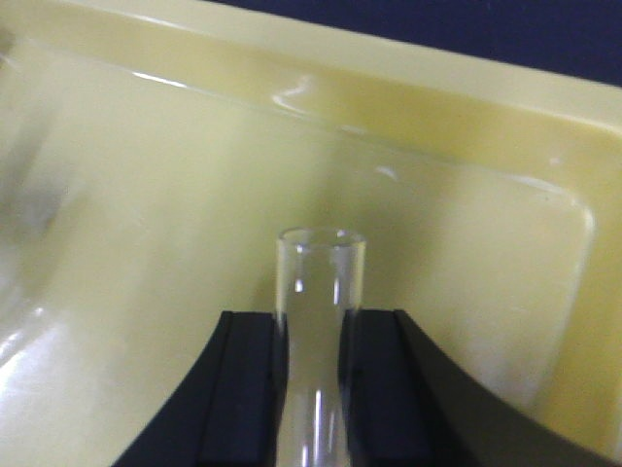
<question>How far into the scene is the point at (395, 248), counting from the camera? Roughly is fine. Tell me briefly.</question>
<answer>The point at (395, 248) appears at a camera distance of 18 centimeters.</answer>
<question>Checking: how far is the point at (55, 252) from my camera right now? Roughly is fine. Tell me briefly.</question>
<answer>The distance between the lens and the point at (55, 252) is 22 centimeters.</answer>
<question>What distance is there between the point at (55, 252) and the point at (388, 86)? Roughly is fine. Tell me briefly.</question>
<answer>Measured in 3D, the distance from the point at (55, 252) to the point at (388, 86) is 16 centimeters.</answer>
